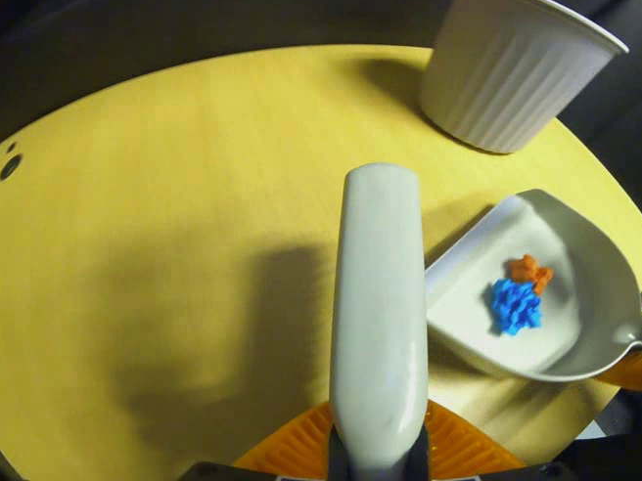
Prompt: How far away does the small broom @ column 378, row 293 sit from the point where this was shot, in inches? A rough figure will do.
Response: Approx. 4 inches

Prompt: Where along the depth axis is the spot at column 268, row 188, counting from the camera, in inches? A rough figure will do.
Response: Approx. 10 inches

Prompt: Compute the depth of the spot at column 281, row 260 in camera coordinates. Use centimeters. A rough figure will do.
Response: Approx. 23 centimeters

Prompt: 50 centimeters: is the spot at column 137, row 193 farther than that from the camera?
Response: No

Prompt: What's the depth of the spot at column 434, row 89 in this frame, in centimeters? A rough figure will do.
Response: Approx. 29 centimeters

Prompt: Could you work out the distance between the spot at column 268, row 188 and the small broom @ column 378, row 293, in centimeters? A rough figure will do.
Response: Approx. 17 centimeters

